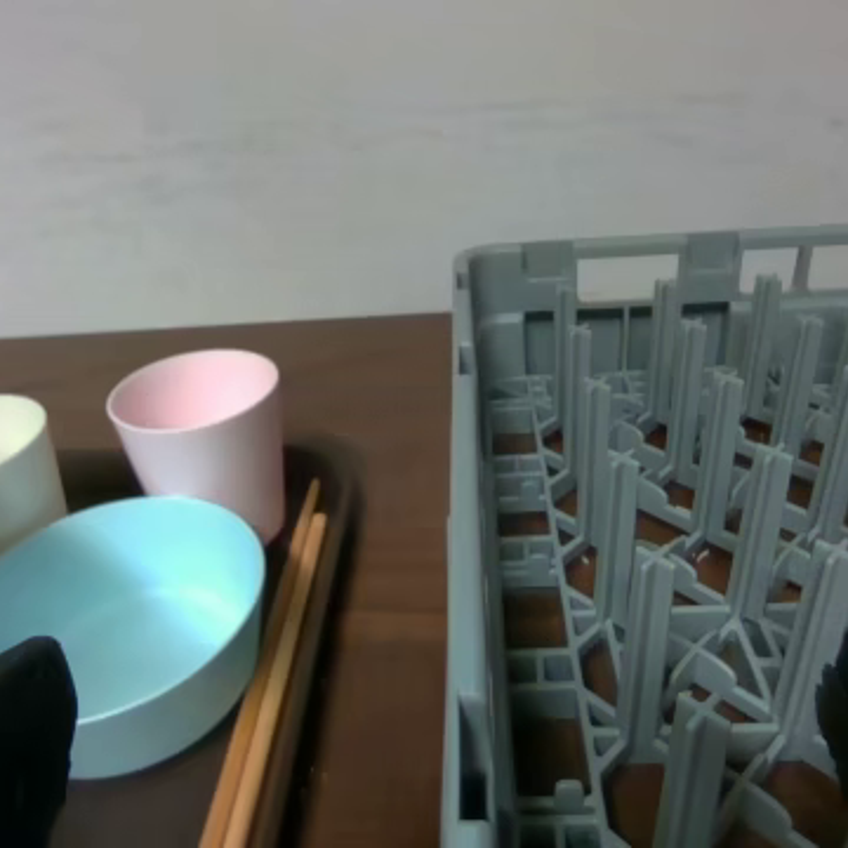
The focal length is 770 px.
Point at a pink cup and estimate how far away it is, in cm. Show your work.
Pixel: (189, 434)
Opposite edges: (125, 451), (280, 444)
Size in the image = √((280 - 125)² + (451 - 444)²) = 155 px
Physical size ≈ 6.6 cm
Depth = focal length × physical size / size in the image = 770 × 6.6 / 155 = 32.8 cm
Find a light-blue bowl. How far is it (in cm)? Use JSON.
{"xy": [130, 580], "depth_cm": 33.5}
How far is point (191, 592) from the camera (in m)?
0.34
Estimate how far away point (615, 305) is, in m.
0.46
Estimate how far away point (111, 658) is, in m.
0.32
